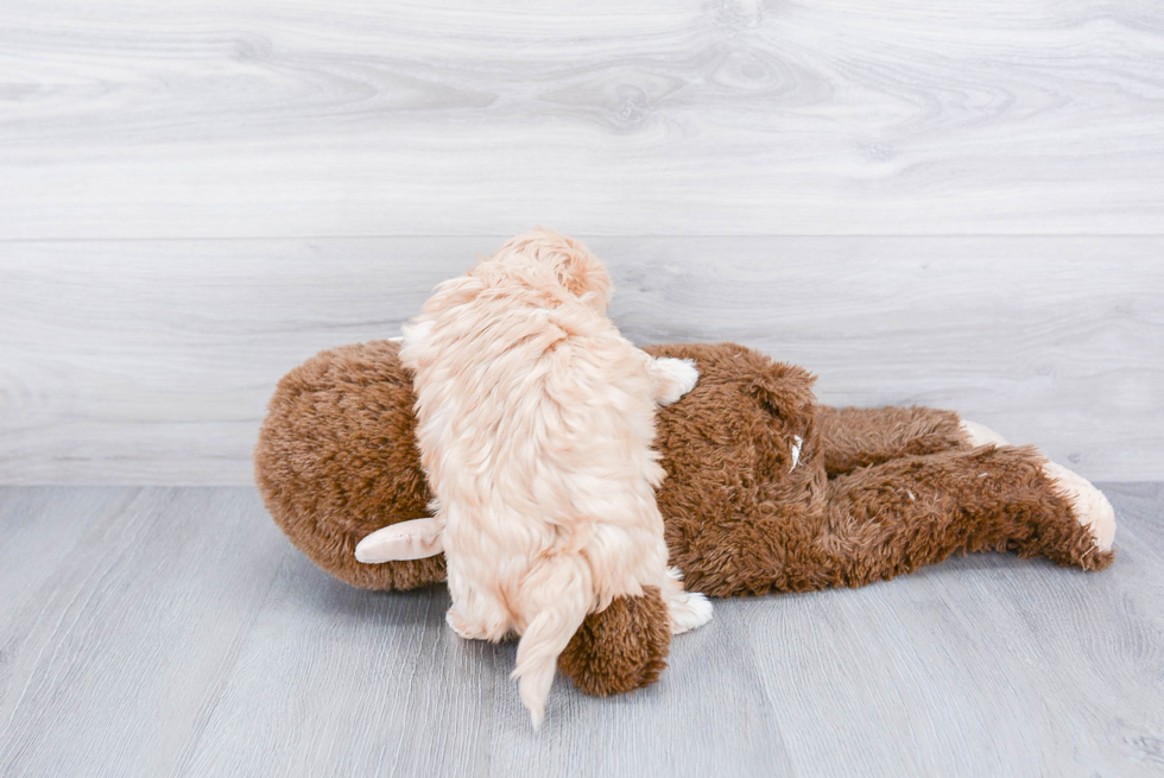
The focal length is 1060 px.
What's the physical length of the fluffy puppy @ x=543, y=449 (cm)? Round it. Spell it out.
=> Thirty centimetres
The fluffy puppy @ x=543, y=449 or the brown teddy bear @ x=712, y=495: which one is farther away from the camera?
=> The brown teddy bear
How long do you think the brown teddy bear @ x=712, y=495 is (cm)? Round it. Spell it out.
=> Sixty centimetres
How wide must the gripper open to fit around the fluffy puppy @ x=543, y=449 (cm)? Round it. Spell it out.
=> Fourteen centimetres
